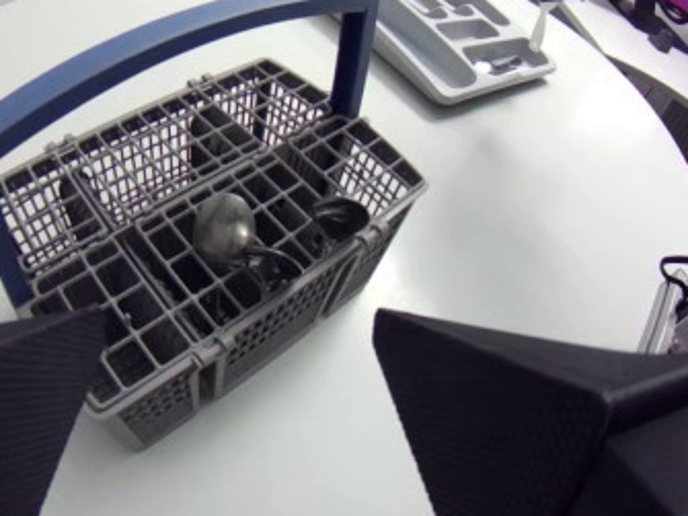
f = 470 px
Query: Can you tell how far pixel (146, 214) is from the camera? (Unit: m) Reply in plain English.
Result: From the lens, pixel (146, 214) is about 0.211m away.
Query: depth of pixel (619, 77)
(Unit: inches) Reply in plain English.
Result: In camera coordinates, pixel (619, 77) has a depth of 29.8in.
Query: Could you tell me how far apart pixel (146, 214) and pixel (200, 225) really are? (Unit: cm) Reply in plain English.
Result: The estimated distance from pixel (200, 225) to pixel (146, 214) is 2.9cm.
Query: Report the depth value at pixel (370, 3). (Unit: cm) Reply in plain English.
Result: Looking through the camera, pixel (370, 3) is about 21.2cm away.
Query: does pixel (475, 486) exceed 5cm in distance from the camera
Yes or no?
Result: Yes
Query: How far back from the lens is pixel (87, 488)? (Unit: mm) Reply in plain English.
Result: The range from the camera to pixel (87, 488) is 232mm.
